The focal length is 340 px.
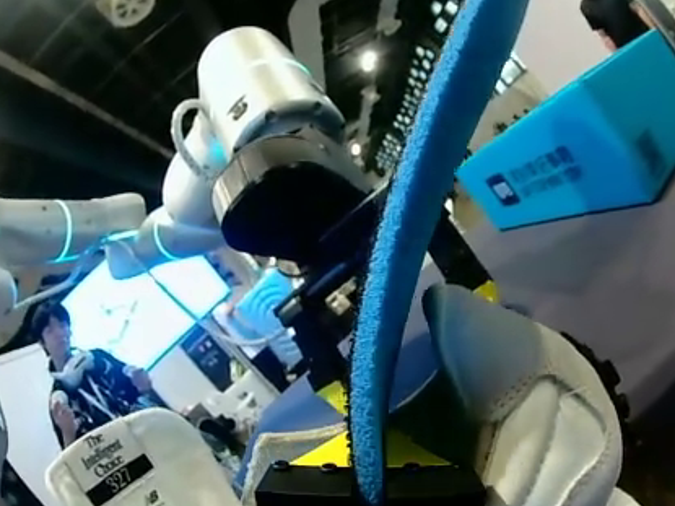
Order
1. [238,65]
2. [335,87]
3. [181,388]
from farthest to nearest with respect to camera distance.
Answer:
[335,87]
[181,388]
[238,65]

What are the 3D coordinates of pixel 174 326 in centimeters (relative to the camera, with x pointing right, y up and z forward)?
(-88.6, -36.2, 167.3)

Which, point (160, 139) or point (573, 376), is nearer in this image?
point (573, 376)

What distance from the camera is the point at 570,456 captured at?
6.6 centimetres

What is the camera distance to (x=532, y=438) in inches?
2.82

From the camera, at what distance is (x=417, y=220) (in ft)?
0.207

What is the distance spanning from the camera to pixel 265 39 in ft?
0.907

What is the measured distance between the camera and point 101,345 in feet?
4.943

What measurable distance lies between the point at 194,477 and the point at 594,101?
0.408 metres

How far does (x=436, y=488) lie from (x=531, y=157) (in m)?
0.423

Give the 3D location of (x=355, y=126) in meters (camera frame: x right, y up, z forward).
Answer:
(0.363, 3.006, 7.697)

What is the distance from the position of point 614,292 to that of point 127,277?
0.736 m

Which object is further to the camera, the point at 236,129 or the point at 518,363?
the point at 236,129

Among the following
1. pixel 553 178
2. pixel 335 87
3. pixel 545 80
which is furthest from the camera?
pixel 335 87

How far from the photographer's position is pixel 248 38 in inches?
10.88

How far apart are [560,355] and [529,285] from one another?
0.273m

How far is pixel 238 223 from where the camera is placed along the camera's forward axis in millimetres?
165

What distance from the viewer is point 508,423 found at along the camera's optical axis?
0.077 metres

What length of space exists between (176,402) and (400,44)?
7.954 metres

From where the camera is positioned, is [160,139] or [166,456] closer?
[166,456]

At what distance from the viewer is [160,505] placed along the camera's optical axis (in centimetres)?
10.6

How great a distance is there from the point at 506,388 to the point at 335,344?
139 millimetres

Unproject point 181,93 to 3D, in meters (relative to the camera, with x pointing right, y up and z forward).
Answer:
(-2.595, 2.700, 4.817)
